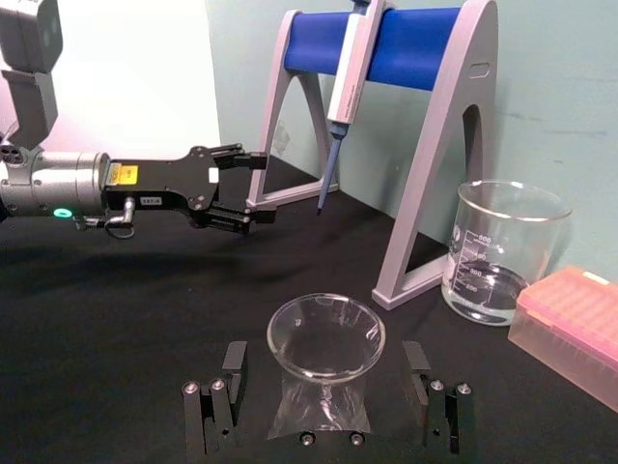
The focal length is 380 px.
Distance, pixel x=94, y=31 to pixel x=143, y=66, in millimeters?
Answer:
approx. 118 mm
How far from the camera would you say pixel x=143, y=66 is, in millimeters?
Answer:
approx. 921 mm
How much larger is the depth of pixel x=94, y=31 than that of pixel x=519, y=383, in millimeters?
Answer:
approx. 543 mm
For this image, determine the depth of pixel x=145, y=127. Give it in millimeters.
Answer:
approx. 984 mm
